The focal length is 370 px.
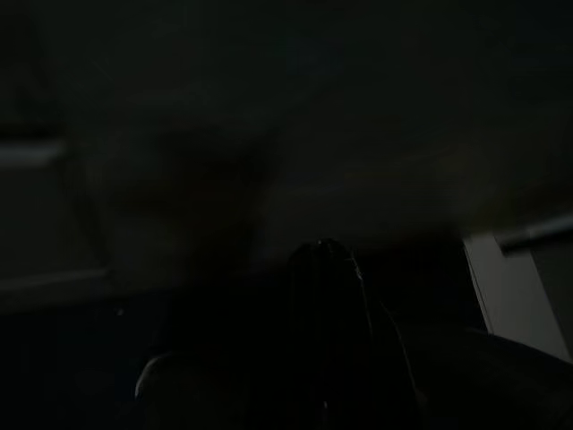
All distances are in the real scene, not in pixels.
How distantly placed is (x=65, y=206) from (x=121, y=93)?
113 millimetres

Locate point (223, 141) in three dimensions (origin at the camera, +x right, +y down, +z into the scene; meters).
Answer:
(-0.031, -0.031, 0.167)

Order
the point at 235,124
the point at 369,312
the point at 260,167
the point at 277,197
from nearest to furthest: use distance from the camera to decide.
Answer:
the point at 369,312
the point at 235,124
the point at 260,167
the point at 277,197

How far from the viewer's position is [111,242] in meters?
0.28

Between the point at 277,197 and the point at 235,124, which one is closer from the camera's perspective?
the point at 235,124

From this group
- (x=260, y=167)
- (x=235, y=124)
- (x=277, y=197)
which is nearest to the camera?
(x=235, y=124)

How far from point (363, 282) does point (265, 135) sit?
0.340 feet

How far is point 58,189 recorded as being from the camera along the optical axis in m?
0.18

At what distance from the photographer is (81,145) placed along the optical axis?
0.15 metres

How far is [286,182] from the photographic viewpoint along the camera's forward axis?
0.23m

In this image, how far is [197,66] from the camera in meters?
0.12

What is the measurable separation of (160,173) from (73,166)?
39 millimetres

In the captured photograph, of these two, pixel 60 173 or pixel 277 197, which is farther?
pixel 277 197

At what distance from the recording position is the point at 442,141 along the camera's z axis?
0.22 meters

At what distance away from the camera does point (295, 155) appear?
0.642 feet

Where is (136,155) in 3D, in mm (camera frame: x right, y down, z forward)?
(-71, -24, 165)

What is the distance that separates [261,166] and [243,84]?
0.229 ft

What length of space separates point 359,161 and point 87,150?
0.14m

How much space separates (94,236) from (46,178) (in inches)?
3.93

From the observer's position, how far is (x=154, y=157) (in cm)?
16.9

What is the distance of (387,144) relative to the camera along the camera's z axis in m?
0.20

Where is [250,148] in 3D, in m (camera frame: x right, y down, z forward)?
(-0.020, -0.030, 0.178)

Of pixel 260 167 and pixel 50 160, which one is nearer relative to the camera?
pixel 50 160
